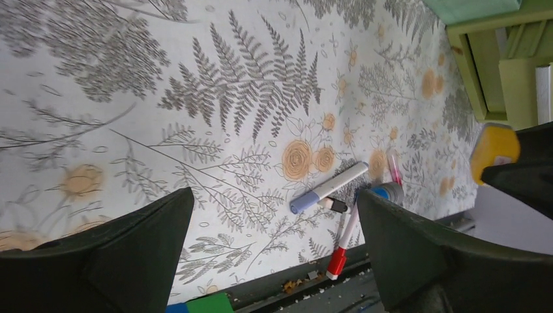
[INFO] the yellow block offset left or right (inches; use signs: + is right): 7
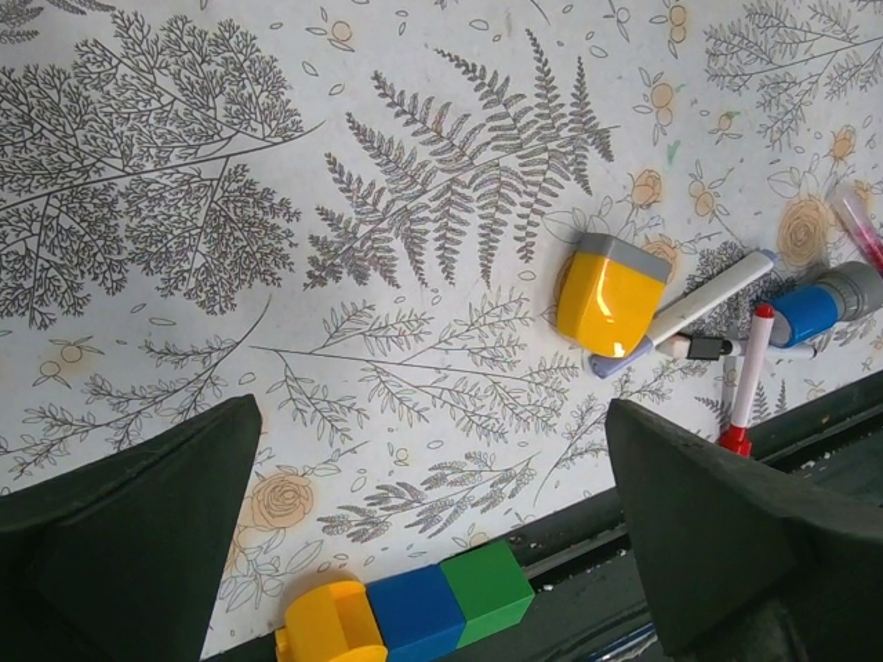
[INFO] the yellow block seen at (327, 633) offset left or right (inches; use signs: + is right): -2
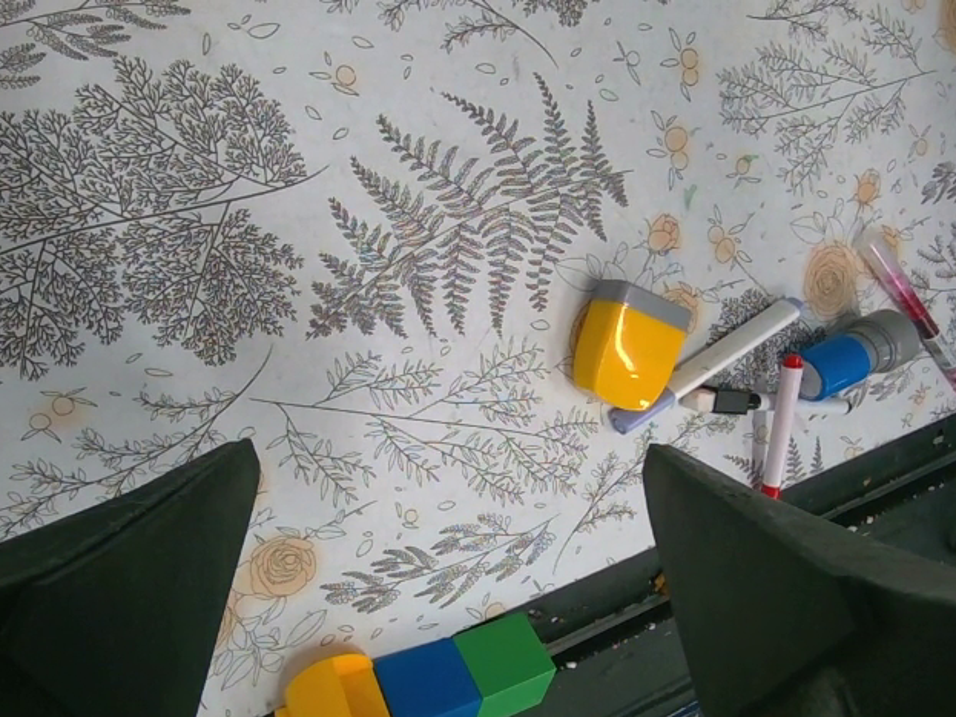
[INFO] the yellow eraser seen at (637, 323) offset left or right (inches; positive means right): 3
